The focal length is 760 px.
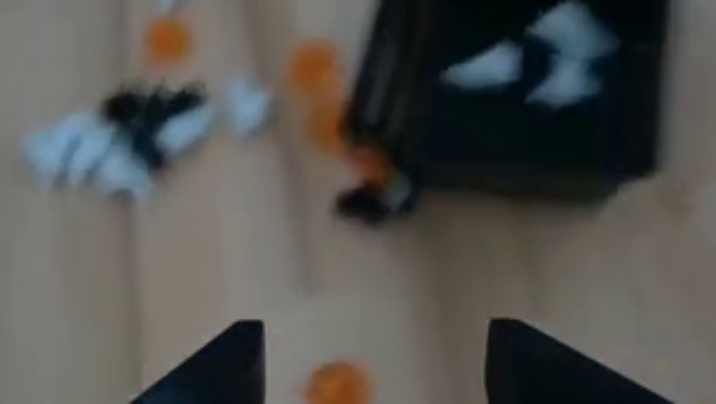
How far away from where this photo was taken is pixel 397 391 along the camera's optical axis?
292 mm

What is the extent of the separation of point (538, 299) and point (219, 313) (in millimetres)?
130

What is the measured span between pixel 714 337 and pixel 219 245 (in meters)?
0.199

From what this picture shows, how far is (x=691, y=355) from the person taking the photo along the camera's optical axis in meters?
0.280

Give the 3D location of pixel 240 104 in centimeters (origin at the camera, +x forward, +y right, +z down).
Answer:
(36.0, -5.6, -4.6)

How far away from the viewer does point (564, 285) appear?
0.301m

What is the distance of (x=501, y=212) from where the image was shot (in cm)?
32.0

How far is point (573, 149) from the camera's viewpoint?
319 millimetres

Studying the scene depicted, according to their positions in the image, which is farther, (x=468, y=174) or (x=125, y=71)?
(x=125, y=71)

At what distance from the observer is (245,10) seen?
0.400 m

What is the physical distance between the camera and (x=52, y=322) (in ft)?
1.087

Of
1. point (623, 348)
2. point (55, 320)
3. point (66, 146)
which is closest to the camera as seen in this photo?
point (623, 348)

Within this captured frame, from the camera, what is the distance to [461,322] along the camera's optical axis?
0.300m

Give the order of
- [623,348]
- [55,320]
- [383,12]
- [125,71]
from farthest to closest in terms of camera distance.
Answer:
[125,71]
[55,320]
[383,12]
[623,348]

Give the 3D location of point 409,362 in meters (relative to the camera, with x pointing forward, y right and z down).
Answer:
(0.296, 0.019, 0.062)

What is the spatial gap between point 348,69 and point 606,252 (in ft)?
0.477

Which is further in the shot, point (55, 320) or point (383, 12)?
point (55, 320)

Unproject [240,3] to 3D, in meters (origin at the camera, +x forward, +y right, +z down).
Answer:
(0.402, -0.063, -0.104)

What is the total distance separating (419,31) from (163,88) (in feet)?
0.428

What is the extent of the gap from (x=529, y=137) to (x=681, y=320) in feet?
0.306

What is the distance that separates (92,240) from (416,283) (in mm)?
152

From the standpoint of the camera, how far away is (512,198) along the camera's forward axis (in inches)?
12.69

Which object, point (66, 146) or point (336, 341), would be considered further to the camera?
point (66, 146)
